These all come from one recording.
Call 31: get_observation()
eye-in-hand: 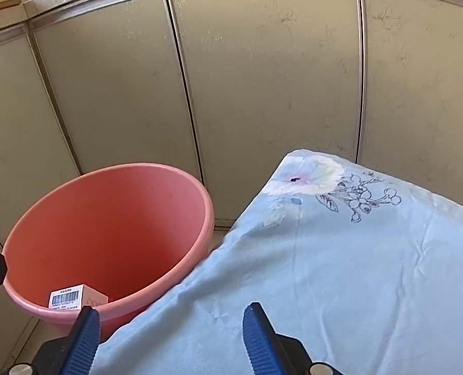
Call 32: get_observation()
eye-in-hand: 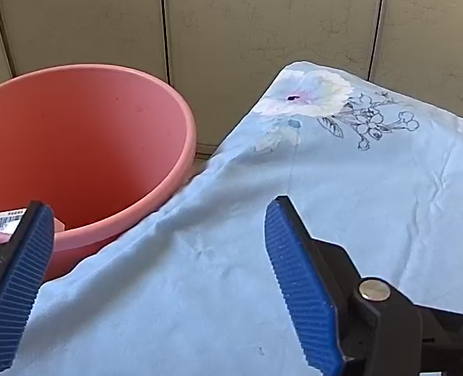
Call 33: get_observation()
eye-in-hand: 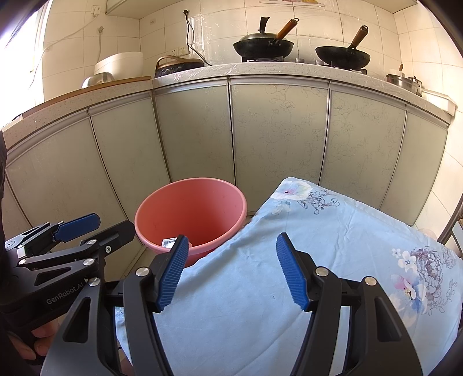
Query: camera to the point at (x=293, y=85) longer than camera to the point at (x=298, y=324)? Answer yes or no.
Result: Yes.
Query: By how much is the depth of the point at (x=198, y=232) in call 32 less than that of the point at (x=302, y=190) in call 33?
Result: 82 mm.
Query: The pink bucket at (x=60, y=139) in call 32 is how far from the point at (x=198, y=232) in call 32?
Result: 235 mm.
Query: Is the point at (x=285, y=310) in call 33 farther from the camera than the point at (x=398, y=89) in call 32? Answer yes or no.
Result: No.
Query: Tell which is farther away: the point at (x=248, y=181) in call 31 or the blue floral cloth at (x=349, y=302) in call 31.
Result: The point at (x=248, y=181) in call 31.
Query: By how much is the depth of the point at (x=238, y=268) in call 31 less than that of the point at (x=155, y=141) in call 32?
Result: 170 mm.
